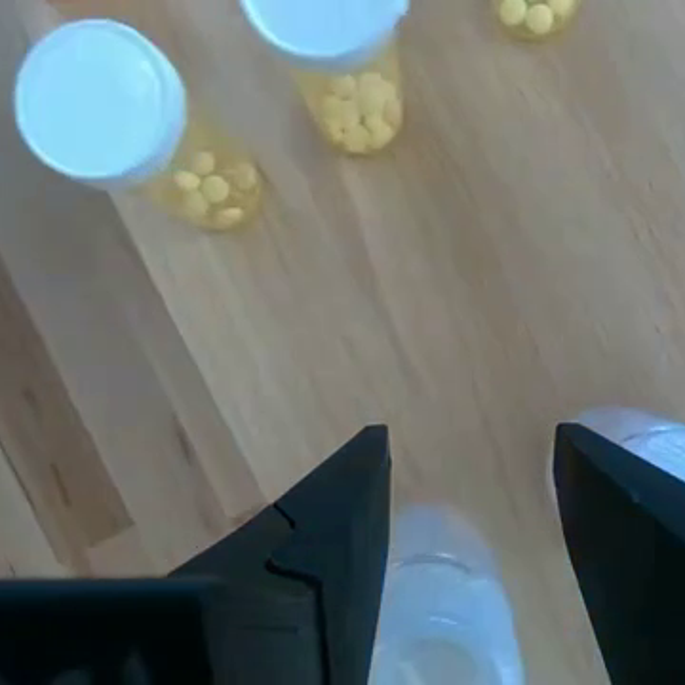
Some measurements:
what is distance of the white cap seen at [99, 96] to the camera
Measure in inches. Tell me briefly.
3.9 inches or so.
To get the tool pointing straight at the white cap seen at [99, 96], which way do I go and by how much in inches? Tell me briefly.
2.5 inches to the left and 2.3 inches up.
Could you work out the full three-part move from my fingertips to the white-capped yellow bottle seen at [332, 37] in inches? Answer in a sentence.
The move is 1.0 inches to the left, 2.6 inches up and 0.5 inches forward.
